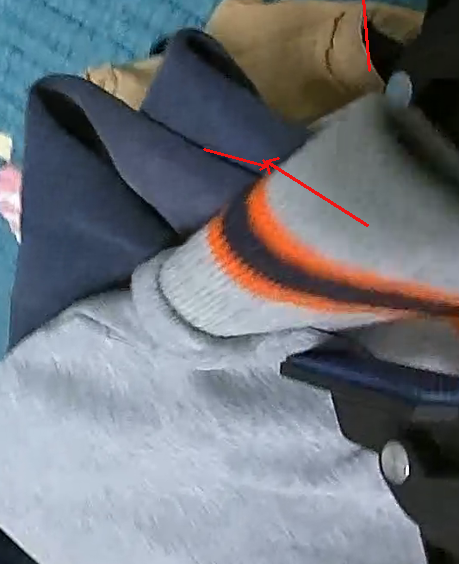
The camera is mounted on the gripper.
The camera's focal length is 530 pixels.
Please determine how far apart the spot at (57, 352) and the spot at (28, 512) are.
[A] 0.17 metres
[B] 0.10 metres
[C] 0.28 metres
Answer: [B]
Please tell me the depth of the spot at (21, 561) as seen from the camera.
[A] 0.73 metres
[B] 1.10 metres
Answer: [A]
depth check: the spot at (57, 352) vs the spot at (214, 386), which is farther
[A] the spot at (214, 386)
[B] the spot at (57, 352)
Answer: [B]
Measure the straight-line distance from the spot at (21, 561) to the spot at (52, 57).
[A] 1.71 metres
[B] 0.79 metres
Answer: [B]
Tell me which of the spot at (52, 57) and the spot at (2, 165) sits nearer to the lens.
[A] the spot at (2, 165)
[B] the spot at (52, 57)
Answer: [B]
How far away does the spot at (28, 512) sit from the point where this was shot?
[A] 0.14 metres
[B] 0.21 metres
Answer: [B]
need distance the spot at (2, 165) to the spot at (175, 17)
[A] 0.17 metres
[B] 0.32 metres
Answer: [A]
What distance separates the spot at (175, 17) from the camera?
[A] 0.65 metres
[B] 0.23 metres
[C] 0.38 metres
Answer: [B]
